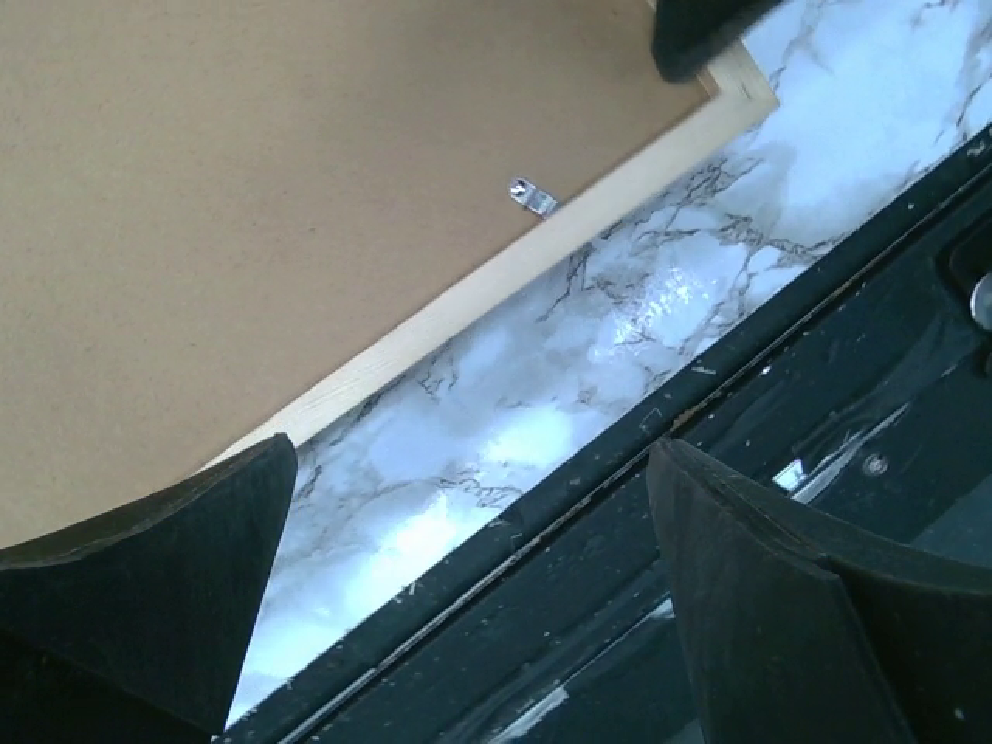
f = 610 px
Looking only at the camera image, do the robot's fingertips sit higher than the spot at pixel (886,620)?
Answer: yes
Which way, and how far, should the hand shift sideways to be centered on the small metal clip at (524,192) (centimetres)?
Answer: right: 1.6
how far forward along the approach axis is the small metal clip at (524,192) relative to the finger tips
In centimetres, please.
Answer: 11.6
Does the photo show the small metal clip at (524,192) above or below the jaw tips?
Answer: above
